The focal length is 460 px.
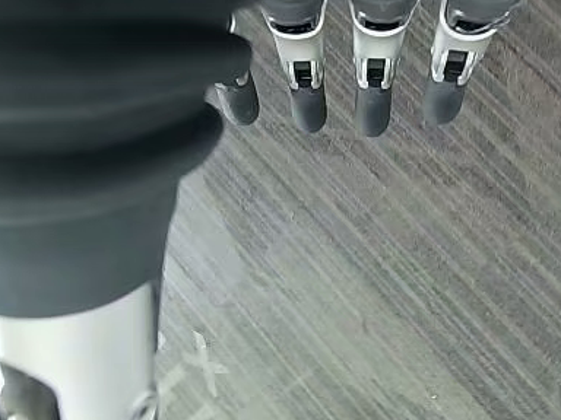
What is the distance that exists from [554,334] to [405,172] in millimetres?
316

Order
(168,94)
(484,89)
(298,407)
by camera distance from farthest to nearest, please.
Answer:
(298,407) > (484,89) > (168,94)

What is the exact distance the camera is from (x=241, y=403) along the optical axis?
3.881 ft

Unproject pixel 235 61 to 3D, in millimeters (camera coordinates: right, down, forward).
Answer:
(-7, -25, 76)

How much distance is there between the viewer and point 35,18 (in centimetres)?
4.8

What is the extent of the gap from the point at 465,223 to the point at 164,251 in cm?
64.4

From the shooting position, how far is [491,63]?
56.4 centimetres

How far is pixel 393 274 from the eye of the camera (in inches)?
30.07

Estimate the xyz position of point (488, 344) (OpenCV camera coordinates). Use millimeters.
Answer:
(326, 212, 704)

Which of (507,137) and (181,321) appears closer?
(507,137)

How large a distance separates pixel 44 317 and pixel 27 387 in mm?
12

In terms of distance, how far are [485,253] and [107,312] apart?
2.198 ft

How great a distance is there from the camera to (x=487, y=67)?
56.8 cm

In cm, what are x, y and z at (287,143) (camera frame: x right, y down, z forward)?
(1.2, -11.6, 80.1)

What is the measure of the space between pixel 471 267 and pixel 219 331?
656 mm

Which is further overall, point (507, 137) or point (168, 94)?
point (507, 137)

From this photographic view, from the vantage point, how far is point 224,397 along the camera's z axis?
1.22m

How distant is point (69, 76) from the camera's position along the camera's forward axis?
0.167ft

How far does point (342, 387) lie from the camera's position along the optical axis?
3.086ft

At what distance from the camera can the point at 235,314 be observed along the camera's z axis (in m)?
1.07

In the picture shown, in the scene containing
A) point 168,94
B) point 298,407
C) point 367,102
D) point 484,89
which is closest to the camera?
point 168,94

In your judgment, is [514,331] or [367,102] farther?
[514,331]
